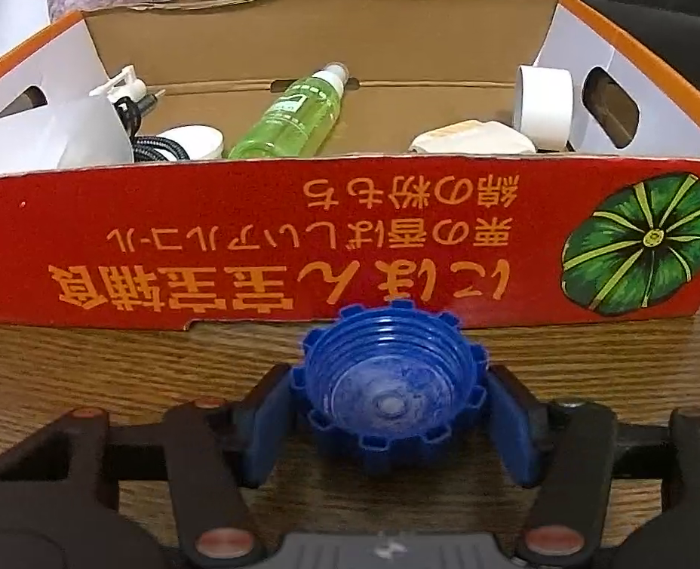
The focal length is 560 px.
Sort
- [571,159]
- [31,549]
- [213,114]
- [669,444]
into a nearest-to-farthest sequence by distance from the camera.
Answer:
[31,549], [669,444], [571,159], [213,114]

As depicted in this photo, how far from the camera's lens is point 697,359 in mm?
176

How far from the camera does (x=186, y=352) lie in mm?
190

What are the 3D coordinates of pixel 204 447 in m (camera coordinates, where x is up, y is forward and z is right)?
(-0.027, 0.090, -0.024)

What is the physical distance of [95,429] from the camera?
0.091 meters

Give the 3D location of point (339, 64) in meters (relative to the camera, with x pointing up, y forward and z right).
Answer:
(0.136, 0.331, -0.008)

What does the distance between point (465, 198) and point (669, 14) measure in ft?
1.060

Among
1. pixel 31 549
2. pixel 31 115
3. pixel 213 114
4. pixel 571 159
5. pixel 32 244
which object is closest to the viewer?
pixel 31 549

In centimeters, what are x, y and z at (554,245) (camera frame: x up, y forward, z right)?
(1.1, 16.5, 6.2)

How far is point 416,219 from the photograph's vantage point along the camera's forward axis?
0.520 feet

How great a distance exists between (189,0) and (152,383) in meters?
0.264

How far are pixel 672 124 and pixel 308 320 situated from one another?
0.163 meters

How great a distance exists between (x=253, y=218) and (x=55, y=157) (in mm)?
76

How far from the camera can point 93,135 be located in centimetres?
18.8

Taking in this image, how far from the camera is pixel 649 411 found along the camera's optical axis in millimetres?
162

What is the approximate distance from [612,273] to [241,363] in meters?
0.128

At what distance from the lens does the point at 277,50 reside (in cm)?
34.8

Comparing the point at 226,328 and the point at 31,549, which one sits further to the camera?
the point at 226,328

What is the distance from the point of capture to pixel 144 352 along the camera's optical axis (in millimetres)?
190

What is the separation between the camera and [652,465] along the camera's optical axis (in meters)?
0.092

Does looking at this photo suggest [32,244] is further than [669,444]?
Yes

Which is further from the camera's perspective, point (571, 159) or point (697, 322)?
point (697, 322)

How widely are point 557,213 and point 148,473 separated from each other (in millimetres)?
128
